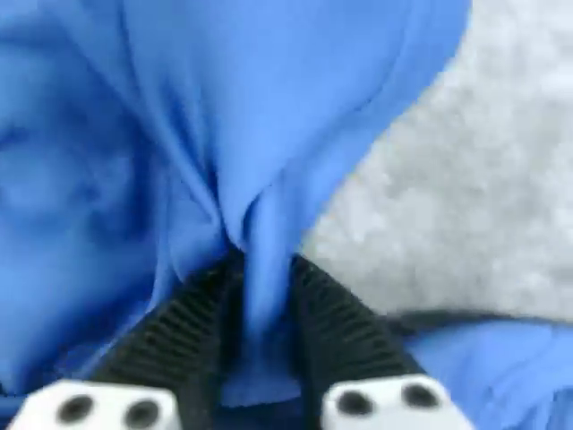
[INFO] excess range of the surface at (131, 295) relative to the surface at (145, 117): 1 inch
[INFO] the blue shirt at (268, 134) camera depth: 4 inches
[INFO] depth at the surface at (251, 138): 4 inches
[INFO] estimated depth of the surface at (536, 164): 4 inches
